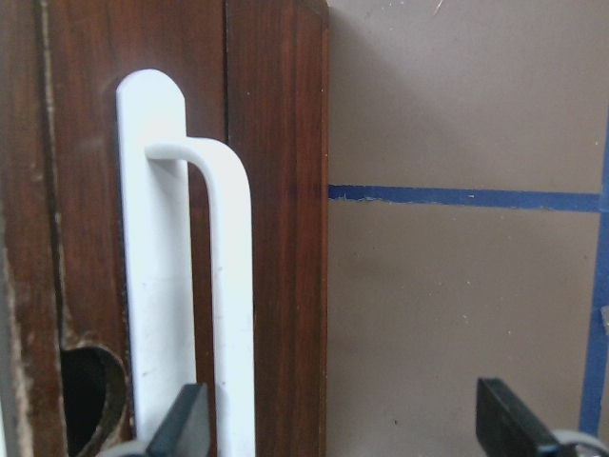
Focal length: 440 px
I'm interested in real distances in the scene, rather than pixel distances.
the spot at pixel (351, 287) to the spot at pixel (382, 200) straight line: 6.1 cm
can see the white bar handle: YES
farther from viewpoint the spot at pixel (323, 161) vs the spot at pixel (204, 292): the spot at pixel (323, 161)
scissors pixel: no scissors in this image
